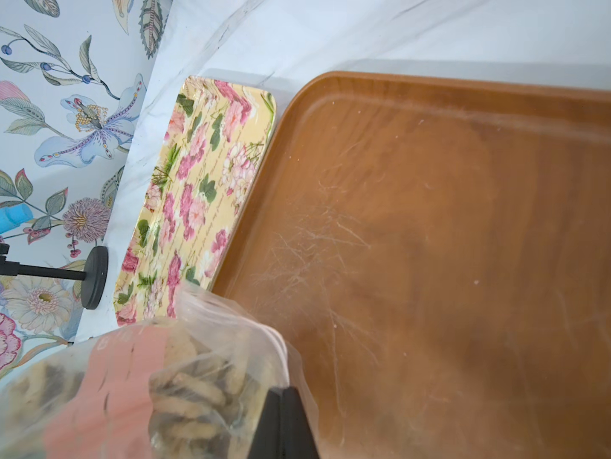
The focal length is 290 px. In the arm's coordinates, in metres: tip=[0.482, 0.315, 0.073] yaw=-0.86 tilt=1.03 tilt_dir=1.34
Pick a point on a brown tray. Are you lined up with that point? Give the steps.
Brown tray: pixel (467, 246)
Going straight down, the gripper lands at: (366, 391)
Error right in the picture ≈ 0.050 m
Error up in the picture ≈ 0.053 m
Picture right, in the arm's axes = (cos(yaw), sin(yaw)) = (cos(-0.86), sin(-0.86)) = (0.652, -0.758)
Picture up, in the arm's axes = (-sin(yaw), cos(yaw)) = (0.758, 0.652)
Move = error right · picture right + error up · picture up = 0.050 · (0.652, -0.758) + 0.053 · (0.758, 0.652) = (0.073, -0.003) m
Target = tip + move = (0.482, 0.315) + (0.073, -0.003) = (0.555, 0.312) m
Distance to move = √(0.073² + (-0.003)²) = 0.073 m
Lined up (within 0.02 m)? 0.073 ≥ 0.02, so no
